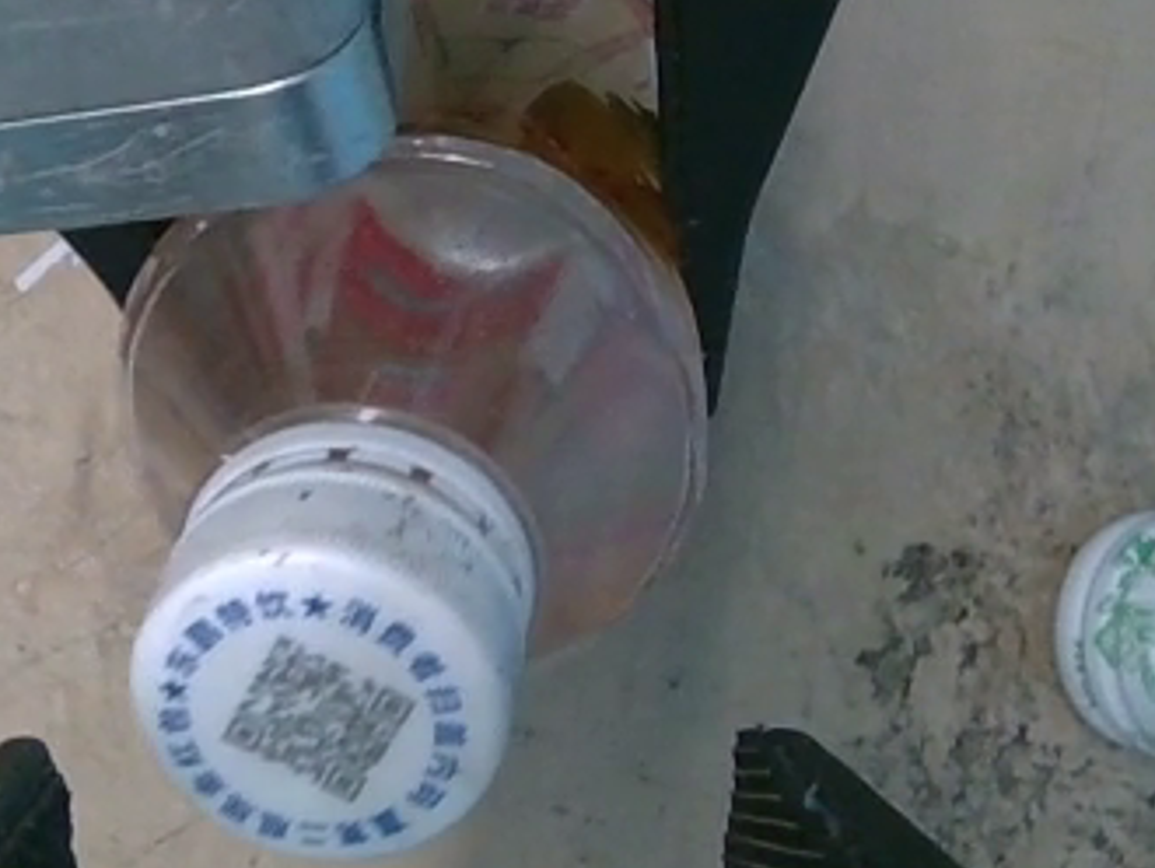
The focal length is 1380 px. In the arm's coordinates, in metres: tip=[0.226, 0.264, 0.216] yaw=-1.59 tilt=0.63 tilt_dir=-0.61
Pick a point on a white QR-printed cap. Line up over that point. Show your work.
White QR-printed cap: pixel (330, 645)
Going straight down, the gripper lands at: (364, 775)
Offset right in the picture ≈ -0.003 m
Offset up in the picture ≈ 0.011 m
Picture right, in the arm's axes = (cos(yaw), sin(yaw)) = (cos(-1.59), sin(-1.59)) = (-0.019, -1.000)
Picture up, in the arm's axes = (-sin(yaw), cos(yaw)) = (1.000, -0.019)
Move = offset right × picture right + offset up × picture up = -0.003 × (-0.019, -1.000) + 0.011 × (1.000, -0.019) = (0.011, 0.003) m
Goal = tip + move = (0.226, 0.264) + (0.011, 0.003) = (0.237, 0.267) m
Distance to move = √(0.011² + 0.003²) = 0.011 m
Lined up before the move (within 0.02 m)? 0.011 < 0.02, so yes
